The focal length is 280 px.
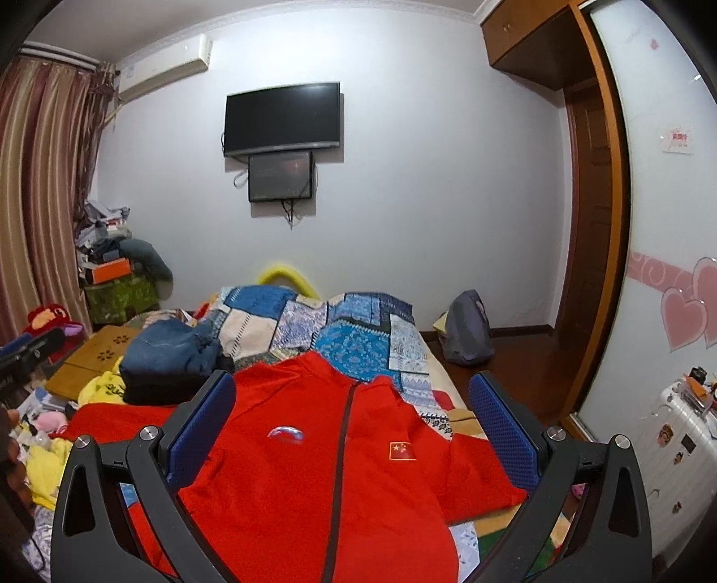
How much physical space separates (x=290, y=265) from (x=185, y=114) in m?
1.319

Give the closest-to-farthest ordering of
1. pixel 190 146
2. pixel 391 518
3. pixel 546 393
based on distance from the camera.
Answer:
pixel 391 518 → pixel 546 393 → pixel 190 146

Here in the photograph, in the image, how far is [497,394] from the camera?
0.087 meters

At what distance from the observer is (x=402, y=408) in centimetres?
46.7

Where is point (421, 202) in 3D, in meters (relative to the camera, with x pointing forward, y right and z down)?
(1.550, 0.427, -0.565)

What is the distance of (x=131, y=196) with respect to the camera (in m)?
1.447

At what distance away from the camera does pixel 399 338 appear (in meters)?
0.812

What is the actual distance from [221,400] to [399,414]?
1.393ft

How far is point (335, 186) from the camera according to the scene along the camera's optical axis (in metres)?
1.517

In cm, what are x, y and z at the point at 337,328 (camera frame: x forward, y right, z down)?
(79.1, -3.8, 9.1)

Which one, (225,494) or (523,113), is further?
(523,113)

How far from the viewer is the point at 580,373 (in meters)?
0.837

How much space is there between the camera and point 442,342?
163.1 cm

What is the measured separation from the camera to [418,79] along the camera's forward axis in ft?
4.231

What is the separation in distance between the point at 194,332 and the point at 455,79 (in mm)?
1953

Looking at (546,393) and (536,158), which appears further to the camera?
(536,158)

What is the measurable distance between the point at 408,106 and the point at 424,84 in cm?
20.4
